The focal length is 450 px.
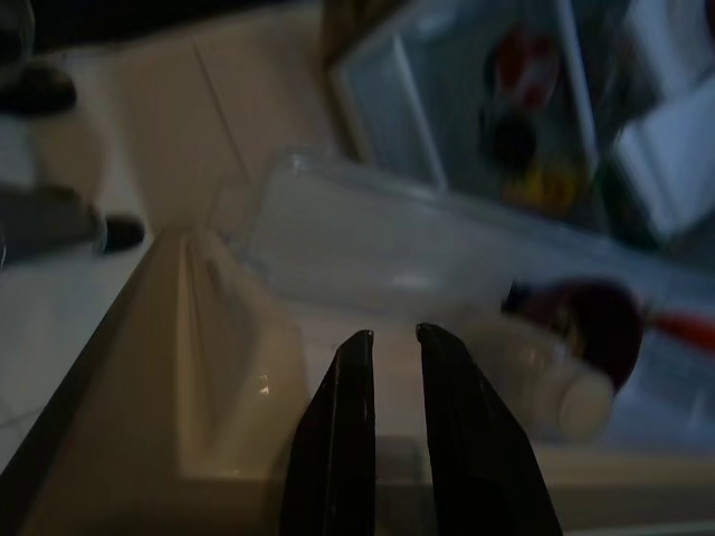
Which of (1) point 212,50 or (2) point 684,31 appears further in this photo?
(1) point 212,50

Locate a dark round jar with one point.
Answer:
(592,328)

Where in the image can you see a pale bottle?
(559, 391)

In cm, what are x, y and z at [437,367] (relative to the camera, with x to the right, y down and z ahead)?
(1.5, 2.1, 8.9)

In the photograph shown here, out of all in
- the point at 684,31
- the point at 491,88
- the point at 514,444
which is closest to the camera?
the point at 514,444

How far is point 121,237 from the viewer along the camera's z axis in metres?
0.834

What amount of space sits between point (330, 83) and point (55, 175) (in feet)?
1.794

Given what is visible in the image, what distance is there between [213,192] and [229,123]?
138 millimetres

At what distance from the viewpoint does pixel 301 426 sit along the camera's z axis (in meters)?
0.079

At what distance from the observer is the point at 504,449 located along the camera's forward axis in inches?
2.83

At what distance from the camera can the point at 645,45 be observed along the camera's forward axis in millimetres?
556

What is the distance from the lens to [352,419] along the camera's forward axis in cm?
7.6

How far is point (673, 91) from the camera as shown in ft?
1.813

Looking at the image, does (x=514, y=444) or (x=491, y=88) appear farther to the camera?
(x=491, y=88)

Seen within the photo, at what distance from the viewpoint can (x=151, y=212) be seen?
0.856 m

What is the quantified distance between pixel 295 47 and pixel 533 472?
3.152 ft

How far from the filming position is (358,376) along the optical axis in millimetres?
85

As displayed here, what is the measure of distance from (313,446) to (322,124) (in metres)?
0.913

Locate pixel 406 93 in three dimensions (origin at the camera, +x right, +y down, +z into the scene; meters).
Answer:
(0.089, -0.314, 0.846)
